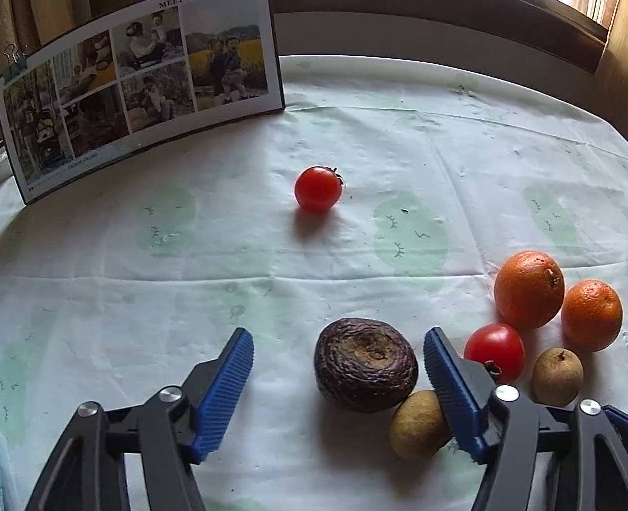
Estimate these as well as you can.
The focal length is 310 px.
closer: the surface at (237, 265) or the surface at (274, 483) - the surface at (274, 483)
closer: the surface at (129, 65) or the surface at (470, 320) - the surface at (470, 320)
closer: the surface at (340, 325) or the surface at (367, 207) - the surface at (340, 325)
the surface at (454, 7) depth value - 17.3in
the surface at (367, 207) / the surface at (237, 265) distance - 3.3in
